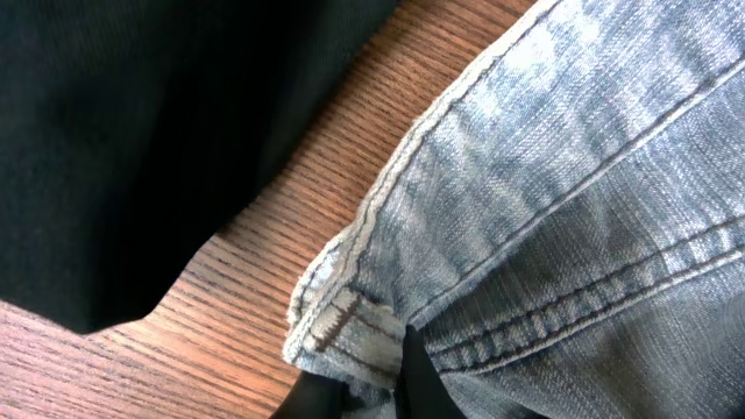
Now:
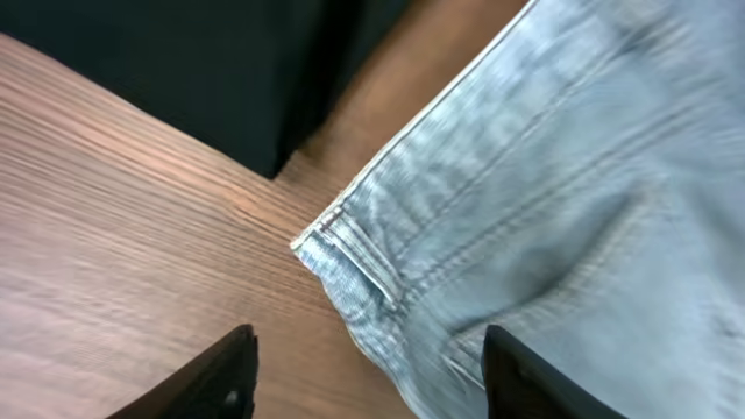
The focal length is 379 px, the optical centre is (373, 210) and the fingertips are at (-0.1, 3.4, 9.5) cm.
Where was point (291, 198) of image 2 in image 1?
[207, 313]
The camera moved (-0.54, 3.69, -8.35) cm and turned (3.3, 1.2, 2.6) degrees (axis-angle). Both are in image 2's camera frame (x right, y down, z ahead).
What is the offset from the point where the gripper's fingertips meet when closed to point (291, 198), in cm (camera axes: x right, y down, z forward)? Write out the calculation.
Same point in image 1: (207, 313)
Lens distortion: small
With the camera's turn undone = (207, 313) rotated by (-3.3, -1.2, -2.6) degrees = (200, 346)
Shift in y = 346 − 198 = 148 px
Pixels from centre = 346 − 210 = 136 px
Depth = (focal length × move down − pixels from centre × move ahead) ÷ shift = (379 × 3.69 − 136 × (-8.35)) ÷ 148 = (1398.51 − (-1135.6)) ÷ 148 = 2534.11 ÷ 148 = 17.1 cm
Right of the camera = (x − centre x) × depth ÷ focal length = (291 − 373) × 17.1 ÷ 379 = -3.7 cm
Down from the camera = (y − centre y) × depth ÷ focal length = (198 − 210) × 17.1 ÷ 379 = -0.5 cm
Offset = (right, down, depth) − fingertips = (-3.7, -0.5, 17.1) − (-0.1, 3.4, 9.5) = (-3.6, -3.9, 7.6) cm
If I closed now, would that point be between the fingertips? no
